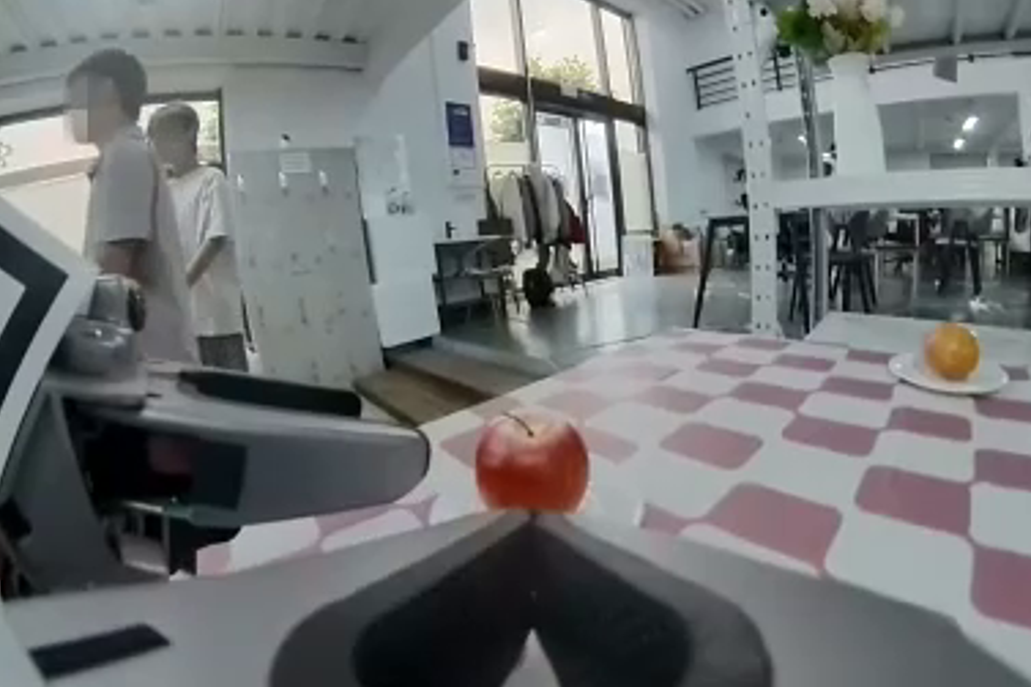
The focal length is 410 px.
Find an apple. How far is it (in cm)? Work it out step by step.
Pixel: (531, 463)
Endpoints: (474, 462), (589, 462)
Size in pixels = 589 - 474 = 115 px
Real size ~ 7.5 cm
Distance = focal length * real size / size in pixels = 410 * 7.5 / 115 = 26.7 cm
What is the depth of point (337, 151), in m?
2.687
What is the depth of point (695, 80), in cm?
581.4
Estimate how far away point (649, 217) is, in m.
5.770
